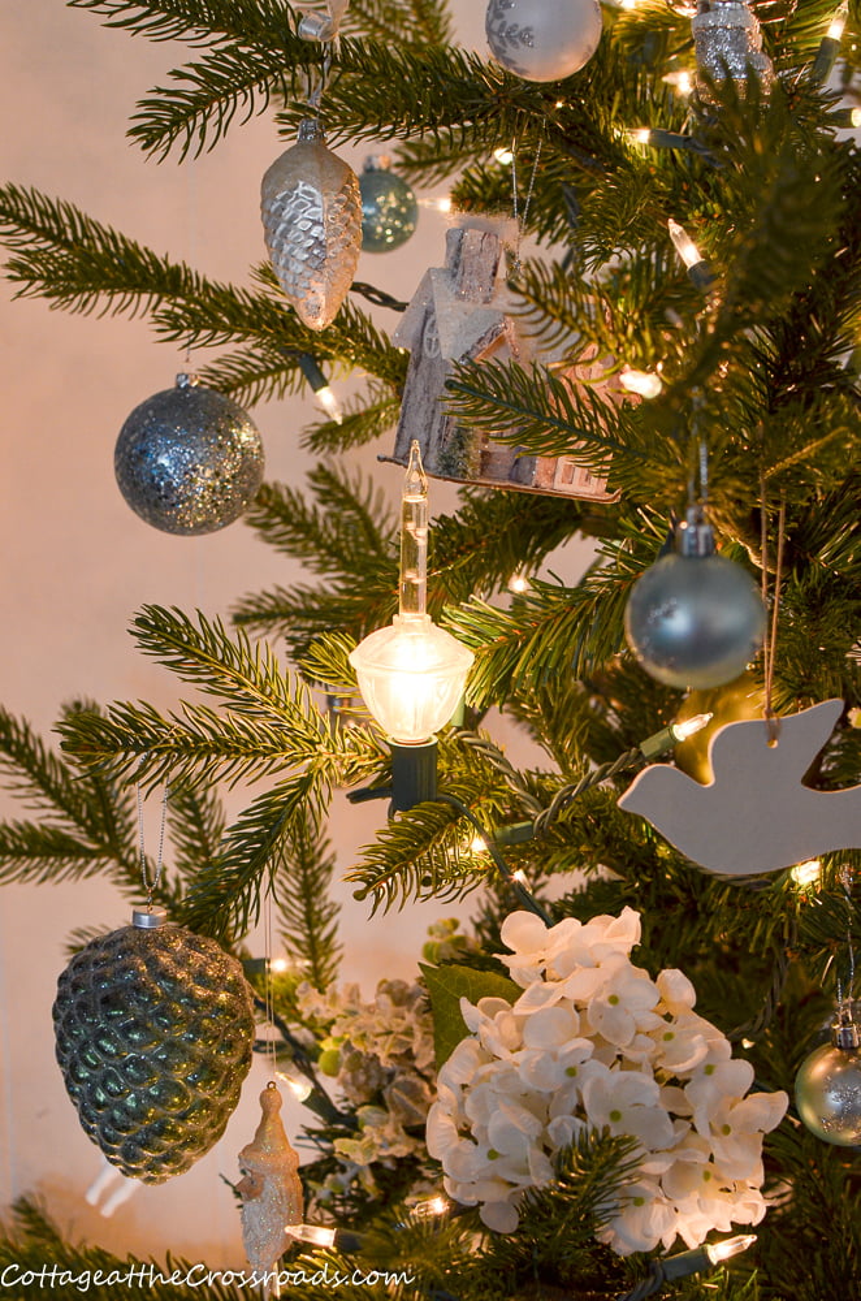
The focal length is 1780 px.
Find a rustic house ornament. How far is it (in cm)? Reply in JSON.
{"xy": [472, 336], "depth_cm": 66.0}
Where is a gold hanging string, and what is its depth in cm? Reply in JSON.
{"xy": [268, 982], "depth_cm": 81.4}
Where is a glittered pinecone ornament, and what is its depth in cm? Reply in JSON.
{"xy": [152, 1044], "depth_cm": 63.6}
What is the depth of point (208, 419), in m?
0.779
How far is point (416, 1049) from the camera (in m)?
0.819
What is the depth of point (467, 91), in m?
0.652
